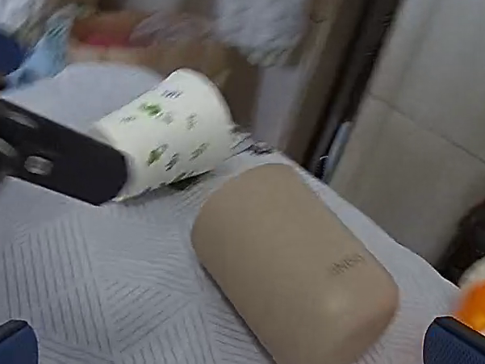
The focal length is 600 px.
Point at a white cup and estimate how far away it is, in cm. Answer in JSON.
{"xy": [173, 131], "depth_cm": 38.4}
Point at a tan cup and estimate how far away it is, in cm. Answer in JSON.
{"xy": [294, 301], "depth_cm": 29.6}
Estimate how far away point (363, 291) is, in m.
0.289
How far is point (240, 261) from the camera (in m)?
0.320
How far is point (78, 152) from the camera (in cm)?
17.3
